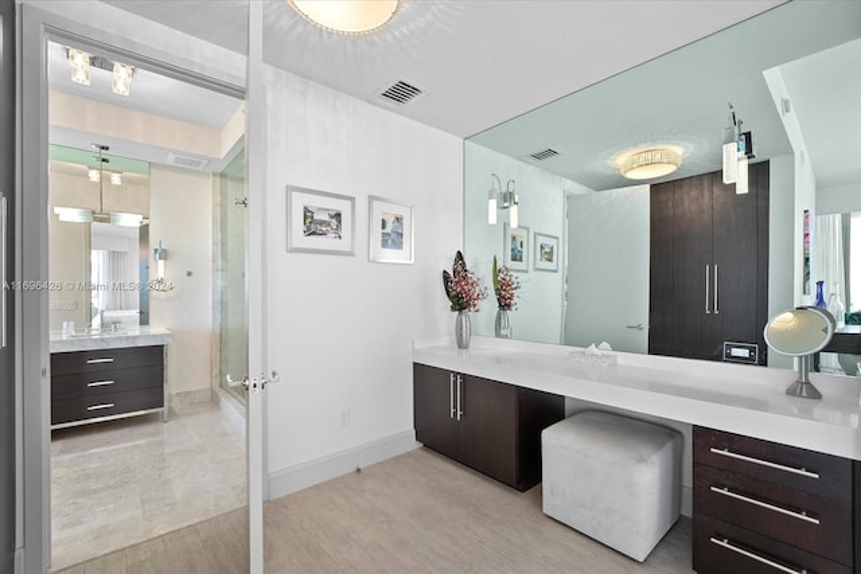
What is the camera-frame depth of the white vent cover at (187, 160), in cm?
280.4
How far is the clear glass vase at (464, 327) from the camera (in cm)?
312.5
